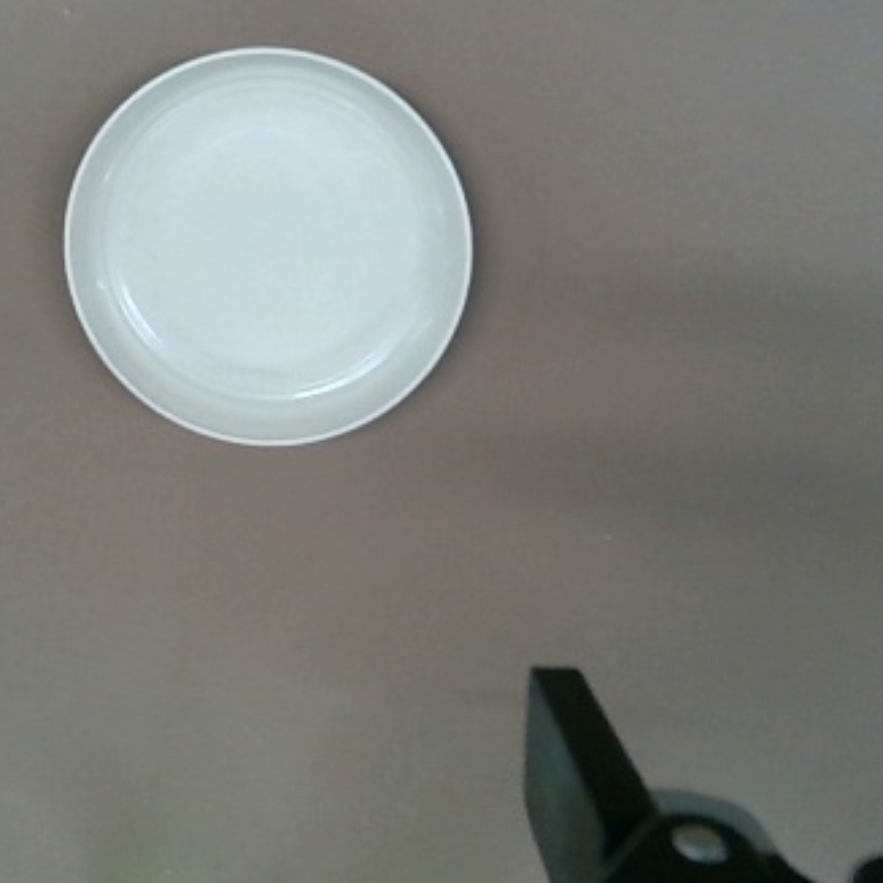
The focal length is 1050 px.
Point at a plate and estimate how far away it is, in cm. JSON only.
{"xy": [265, 222], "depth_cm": 52.5}
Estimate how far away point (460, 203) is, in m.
0.496
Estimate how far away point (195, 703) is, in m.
0.616
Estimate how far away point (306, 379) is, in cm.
54.6
